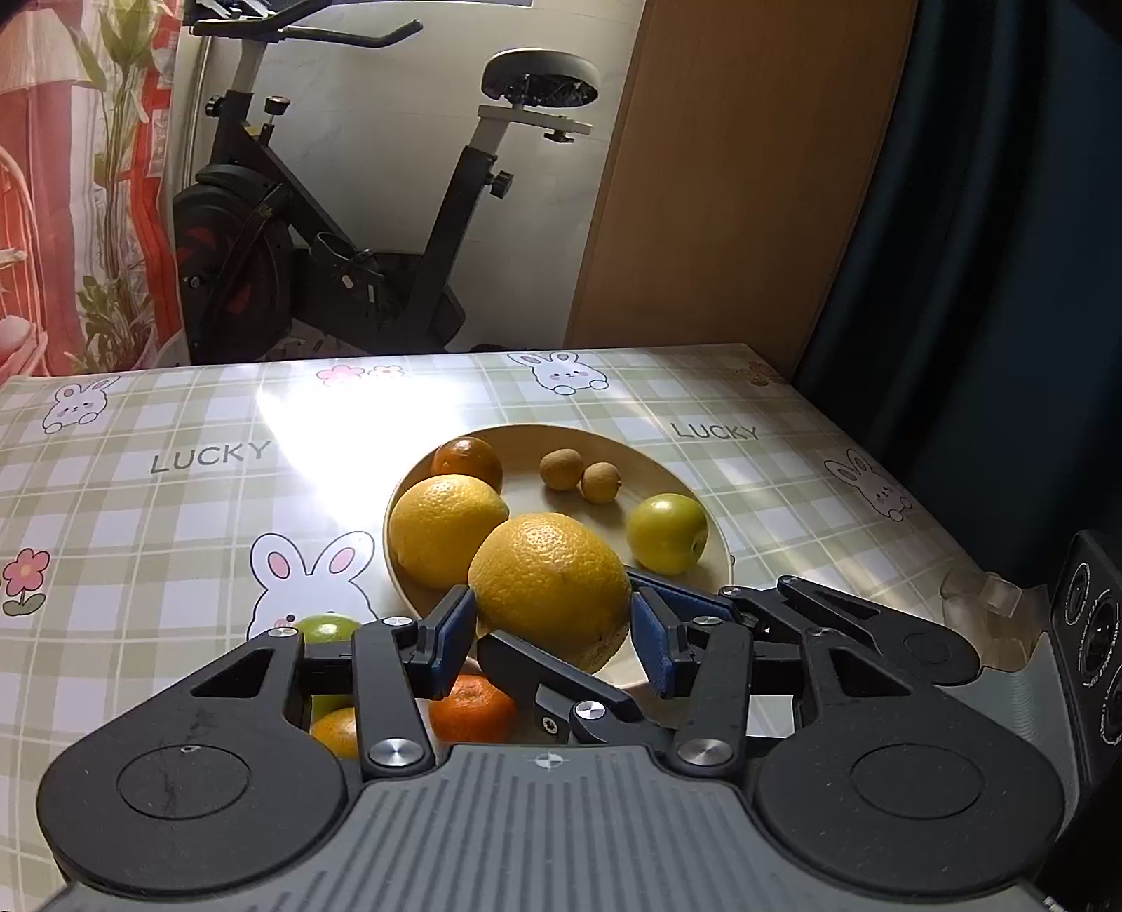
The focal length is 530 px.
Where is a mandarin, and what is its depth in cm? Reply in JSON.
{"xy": [470, 709], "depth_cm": 19.4}
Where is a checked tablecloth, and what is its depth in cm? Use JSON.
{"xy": [141, 492], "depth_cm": 26.8}
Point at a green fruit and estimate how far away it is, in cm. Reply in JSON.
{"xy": [665, 534], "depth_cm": 28.0}
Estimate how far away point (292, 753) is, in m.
0.057
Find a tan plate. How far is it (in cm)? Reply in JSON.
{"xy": [645, 477], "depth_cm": 34.5}
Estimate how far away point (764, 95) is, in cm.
43.8
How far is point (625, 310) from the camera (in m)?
0.634
